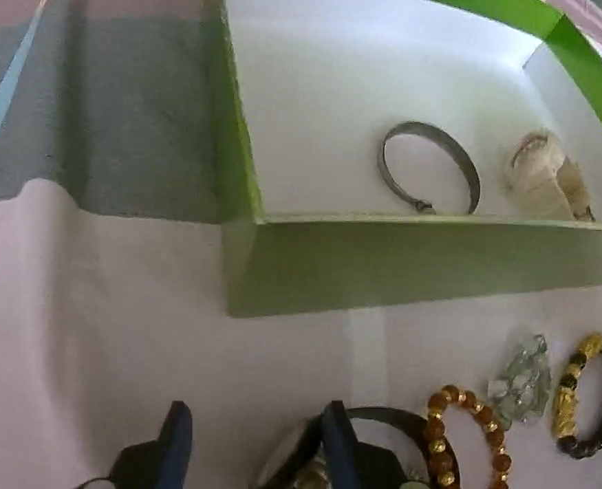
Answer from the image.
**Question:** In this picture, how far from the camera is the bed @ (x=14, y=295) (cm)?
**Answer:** 13.6 centimeters

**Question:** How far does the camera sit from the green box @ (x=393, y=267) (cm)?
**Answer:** 13.4 centimeters

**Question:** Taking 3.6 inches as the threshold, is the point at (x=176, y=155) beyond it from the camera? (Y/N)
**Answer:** Y

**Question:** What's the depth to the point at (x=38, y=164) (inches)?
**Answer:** 5.8 inches

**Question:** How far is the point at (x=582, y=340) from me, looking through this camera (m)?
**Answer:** 0.193 meters

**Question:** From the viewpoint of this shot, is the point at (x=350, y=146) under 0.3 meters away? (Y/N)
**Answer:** Y

